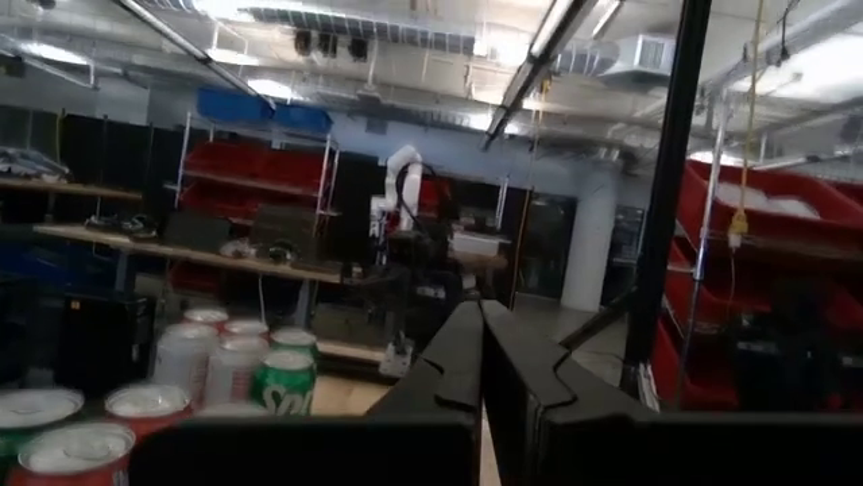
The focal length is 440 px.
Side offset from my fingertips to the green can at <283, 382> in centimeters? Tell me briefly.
Estimate: 16 centimetres to the left.
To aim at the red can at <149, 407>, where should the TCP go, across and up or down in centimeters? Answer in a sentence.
Move the gripper 22 centimetres to the left and 16 centimetres down.
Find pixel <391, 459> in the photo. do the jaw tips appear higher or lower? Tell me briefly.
The jaw tips are higher in the photo.
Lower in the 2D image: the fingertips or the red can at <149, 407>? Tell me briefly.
In the 2D image, the red can at <149, 407> appears lower than the fingertips.
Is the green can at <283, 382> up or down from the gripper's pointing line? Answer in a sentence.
To aim directly at the green can at <283, 382>, the end effector must shift, in its own frame, down.
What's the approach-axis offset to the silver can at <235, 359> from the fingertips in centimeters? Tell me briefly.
About 30 centimetres, forward only.
